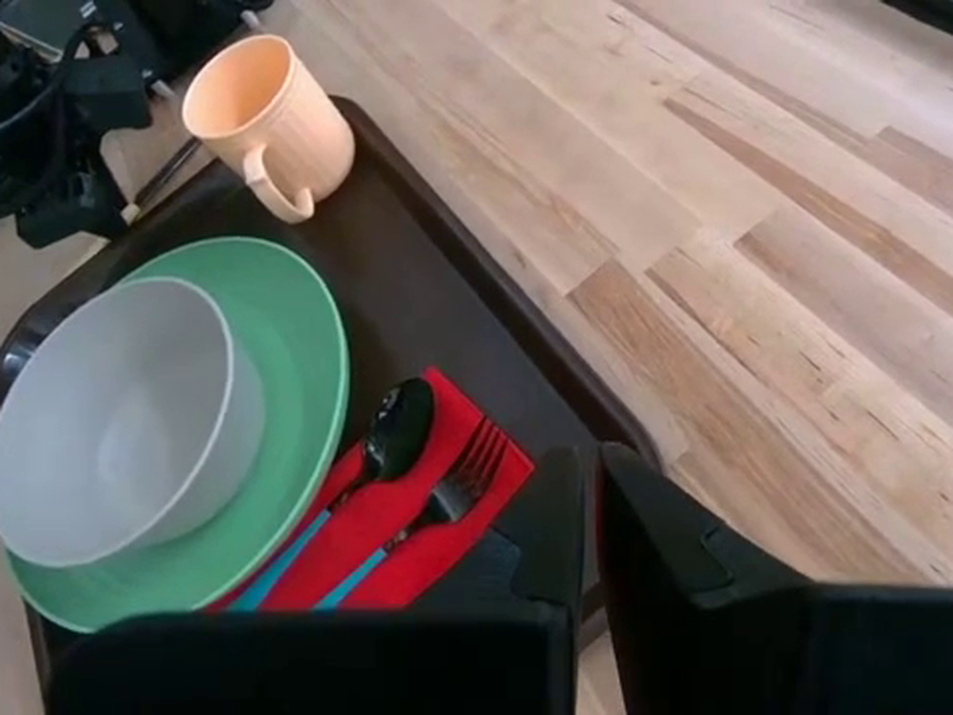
Of the spoon at pixel (402, 420) and the peach-coloured cup, which is a longer way from the camera? Answer in a sentence. -> Between the spoon at pixel (402, 420) and the peach-coloured cup, the more distant from the lens is the peach-coloured cup.
Before I do anything, I need to know how wide the peach-coloured cup is. Report lengths in cm. Answer in a sentence. -> The real-world width of the peach-coloured cup is close to 7.8 centimeters.
